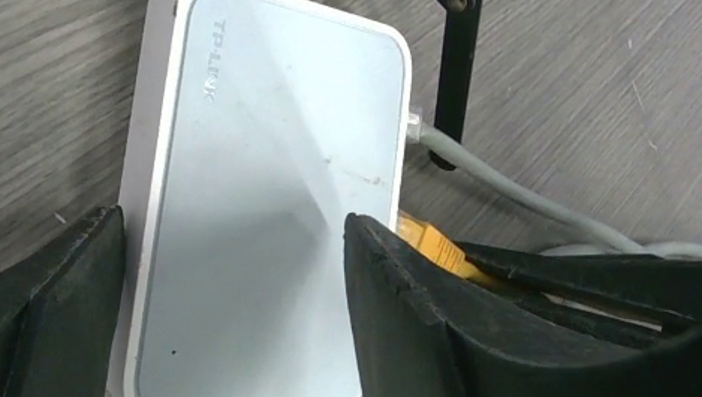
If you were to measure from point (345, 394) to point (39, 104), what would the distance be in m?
0.10

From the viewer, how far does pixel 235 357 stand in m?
0.15

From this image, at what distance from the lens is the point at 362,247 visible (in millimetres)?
123

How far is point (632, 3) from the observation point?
1.029ft

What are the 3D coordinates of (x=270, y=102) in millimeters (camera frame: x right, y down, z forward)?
(-19, -22, 149)

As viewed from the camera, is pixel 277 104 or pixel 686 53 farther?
pixel 686 53

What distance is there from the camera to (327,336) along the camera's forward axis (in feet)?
0.54

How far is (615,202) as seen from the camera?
31.0cm

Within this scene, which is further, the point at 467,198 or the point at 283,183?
the point at 467,198

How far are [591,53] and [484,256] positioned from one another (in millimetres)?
127

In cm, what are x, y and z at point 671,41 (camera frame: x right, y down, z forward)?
(15.5, -7.8, 34.0)

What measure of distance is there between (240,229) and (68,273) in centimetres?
5.4

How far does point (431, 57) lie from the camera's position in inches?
8.86

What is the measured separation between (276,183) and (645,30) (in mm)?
243

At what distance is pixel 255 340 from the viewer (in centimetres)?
15.2

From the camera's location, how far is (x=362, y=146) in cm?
16.8

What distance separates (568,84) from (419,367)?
222mm

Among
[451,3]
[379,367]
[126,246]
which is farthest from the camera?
[451,3]

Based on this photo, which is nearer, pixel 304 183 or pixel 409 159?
pixel 304 183

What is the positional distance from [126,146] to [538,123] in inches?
6.82

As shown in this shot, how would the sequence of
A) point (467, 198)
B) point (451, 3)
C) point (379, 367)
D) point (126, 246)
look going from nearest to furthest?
point (379, 367)
point (126, 246)
point (451, 3)
point (467, 198)

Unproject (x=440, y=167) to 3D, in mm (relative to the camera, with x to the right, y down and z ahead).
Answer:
(29, -11, 225)

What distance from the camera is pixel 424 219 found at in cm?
22.6
